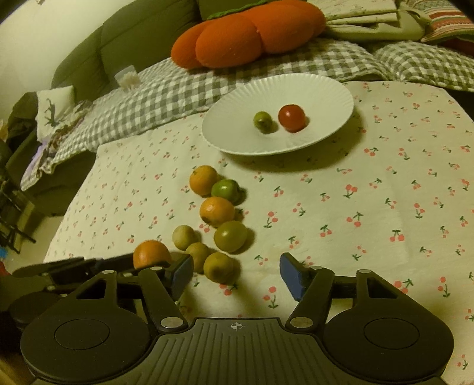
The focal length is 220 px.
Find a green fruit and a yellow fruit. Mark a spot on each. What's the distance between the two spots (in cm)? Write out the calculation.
Green fruit: at (231, 234), depth ≈ 19.7 cm
Yellow fruit: at (203, 178), depth ≈ 24.8 cm
Gap across the image ≈ 6.6 cm
Depth gap = 24.8 - 19.7 = 5.1 cm
Distance = √(gap across the image² + depth gap²) = √(6.6² + 5.1²) = 8.3 cm
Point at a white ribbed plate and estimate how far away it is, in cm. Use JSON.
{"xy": [326, 102], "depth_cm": 26.5}
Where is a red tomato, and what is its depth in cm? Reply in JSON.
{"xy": [292, 116], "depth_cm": 26.2}
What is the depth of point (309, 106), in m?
0.287
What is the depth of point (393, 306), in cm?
5.5
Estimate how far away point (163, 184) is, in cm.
30.9
